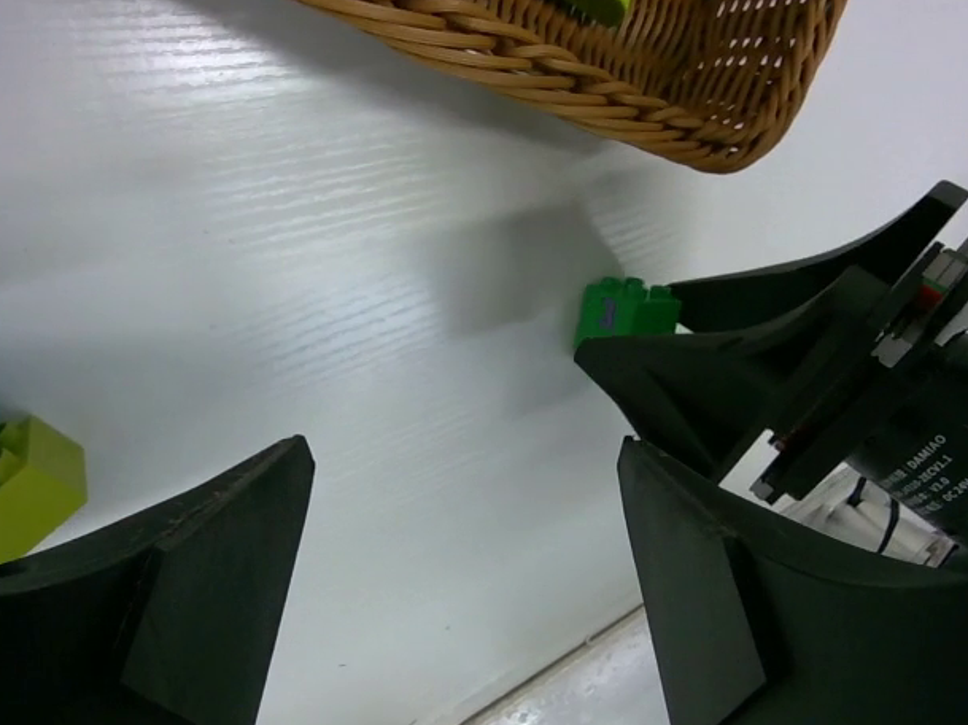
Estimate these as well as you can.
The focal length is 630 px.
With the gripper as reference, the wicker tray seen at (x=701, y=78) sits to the right.
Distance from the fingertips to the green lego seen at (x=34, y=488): 11.8 cm.
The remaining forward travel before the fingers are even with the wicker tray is 16.3 cm.
